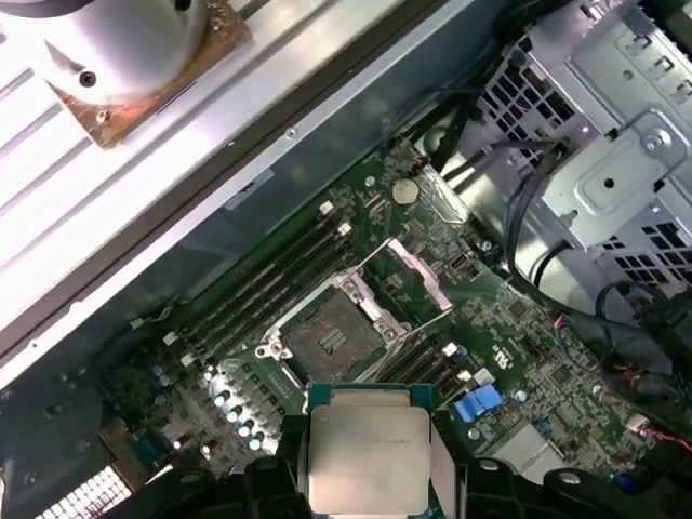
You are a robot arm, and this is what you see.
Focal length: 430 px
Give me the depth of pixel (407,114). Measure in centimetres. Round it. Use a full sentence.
In this image, the depth of pixel (407,114) is roughly 32 centimetres.
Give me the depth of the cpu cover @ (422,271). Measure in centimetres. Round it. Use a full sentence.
In this image, the depth of the cpu cover @ (422,271) is roughly 32 centimetres.
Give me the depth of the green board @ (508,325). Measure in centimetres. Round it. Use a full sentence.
In this image, the depth of the green board @ (508,325) is roughly 32 centimetres.
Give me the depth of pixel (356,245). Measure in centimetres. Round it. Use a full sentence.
In this image, the depth of pixel (356,245) is roughly 33 centimetres.
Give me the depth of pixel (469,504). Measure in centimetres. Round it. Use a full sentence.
In this image, the depth of pixel (469,504) is roughly 9 centimetres.
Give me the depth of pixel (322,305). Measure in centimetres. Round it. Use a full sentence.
In this image, the depth of pixel (322,305) is roughly 32 centimetres.
